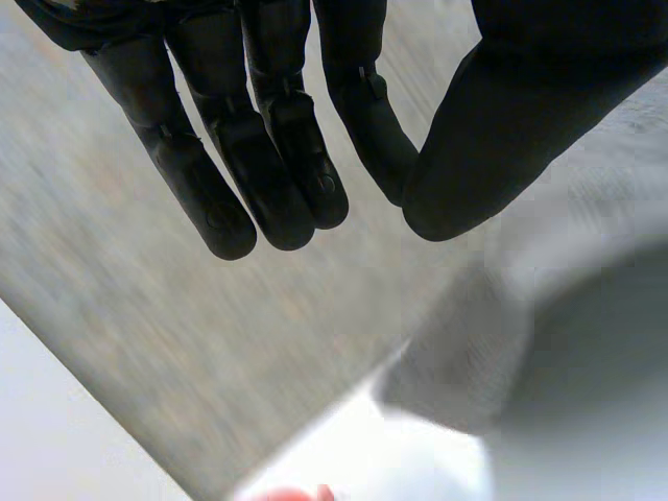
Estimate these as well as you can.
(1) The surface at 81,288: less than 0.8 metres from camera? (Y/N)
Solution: Y.
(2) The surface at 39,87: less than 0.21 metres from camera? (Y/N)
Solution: N.
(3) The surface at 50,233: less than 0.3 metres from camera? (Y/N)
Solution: N.
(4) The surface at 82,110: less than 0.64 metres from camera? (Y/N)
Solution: Y.
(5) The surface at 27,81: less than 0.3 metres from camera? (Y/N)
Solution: N.
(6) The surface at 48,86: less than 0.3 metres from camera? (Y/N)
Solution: N.
